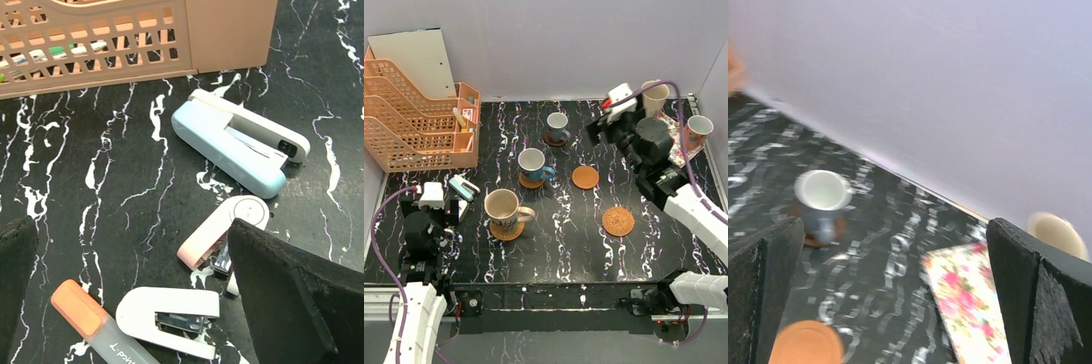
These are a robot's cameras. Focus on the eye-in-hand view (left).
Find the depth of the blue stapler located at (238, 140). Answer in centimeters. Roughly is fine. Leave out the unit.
25
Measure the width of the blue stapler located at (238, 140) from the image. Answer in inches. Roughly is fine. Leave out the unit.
2
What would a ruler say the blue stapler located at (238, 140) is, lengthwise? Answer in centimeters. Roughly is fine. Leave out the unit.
9
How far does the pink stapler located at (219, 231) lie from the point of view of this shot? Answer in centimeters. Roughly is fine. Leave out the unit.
22
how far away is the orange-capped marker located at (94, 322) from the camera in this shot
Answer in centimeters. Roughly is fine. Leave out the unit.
22
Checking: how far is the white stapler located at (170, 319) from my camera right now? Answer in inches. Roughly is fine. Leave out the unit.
8
